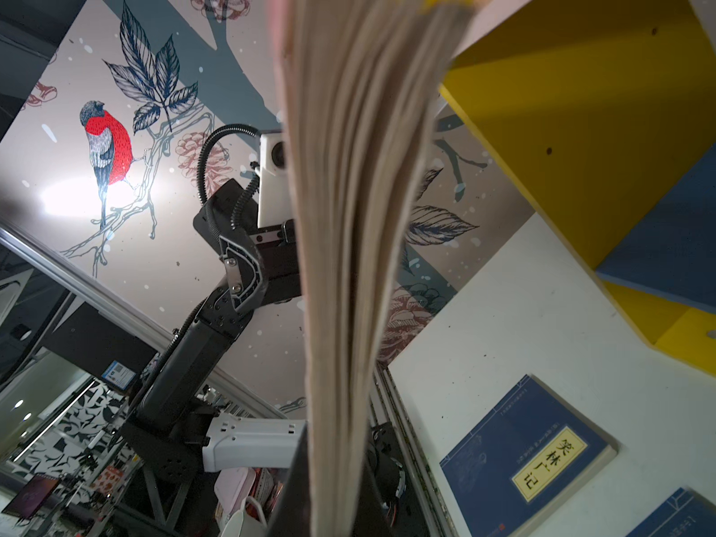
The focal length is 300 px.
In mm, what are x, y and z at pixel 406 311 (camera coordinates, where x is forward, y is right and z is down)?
(804, 121, 103)

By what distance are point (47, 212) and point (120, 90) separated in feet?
0.983

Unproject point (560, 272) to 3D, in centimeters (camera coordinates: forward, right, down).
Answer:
(55.9, 34.3, 0.6)

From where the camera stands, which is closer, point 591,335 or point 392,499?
point 591,335

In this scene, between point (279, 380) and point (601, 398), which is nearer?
point (601, 398)

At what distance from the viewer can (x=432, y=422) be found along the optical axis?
1.821ft

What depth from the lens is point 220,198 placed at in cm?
31.3

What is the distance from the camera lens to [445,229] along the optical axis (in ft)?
2.498

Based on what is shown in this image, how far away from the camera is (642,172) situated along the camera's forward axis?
12.89 inches

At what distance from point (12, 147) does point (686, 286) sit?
3.445 feet

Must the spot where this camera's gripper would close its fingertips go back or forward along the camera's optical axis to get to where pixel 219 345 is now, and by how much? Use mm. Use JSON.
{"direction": "forward", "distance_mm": 279}

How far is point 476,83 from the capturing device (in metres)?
0.273

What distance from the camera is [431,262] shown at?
0.778 meters

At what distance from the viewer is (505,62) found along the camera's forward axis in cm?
27.4

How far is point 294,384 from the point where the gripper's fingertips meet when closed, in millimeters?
773

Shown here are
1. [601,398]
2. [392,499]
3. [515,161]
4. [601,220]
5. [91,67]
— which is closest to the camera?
[515,161]

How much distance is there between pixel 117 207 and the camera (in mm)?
620

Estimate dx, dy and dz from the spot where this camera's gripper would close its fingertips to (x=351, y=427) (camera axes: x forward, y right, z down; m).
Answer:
(-0.034, 0.009, -0.020)

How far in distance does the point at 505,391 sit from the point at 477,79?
417 millimetres

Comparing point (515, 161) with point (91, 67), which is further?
point (91, 67)

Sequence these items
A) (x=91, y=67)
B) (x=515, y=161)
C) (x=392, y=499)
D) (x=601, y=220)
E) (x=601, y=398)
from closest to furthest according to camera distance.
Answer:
(x=515, y=161)
(x=601, y=220)
(x=601, y=398)
(x=392, y=499)
(x=91, y=67)

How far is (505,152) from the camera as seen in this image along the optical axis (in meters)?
0.293

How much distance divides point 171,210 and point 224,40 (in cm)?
35.1

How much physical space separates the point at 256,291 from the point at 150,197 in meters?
0.547

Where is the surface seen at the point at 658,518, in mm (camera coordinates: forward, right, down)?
(305, 268, 211)

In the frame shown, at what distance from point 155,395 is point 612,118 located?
591mm

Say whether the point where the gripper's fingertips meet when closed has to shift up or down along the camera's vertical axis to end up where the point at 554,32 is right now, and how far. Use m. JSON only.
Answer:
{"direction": "up", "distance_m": 0.240}
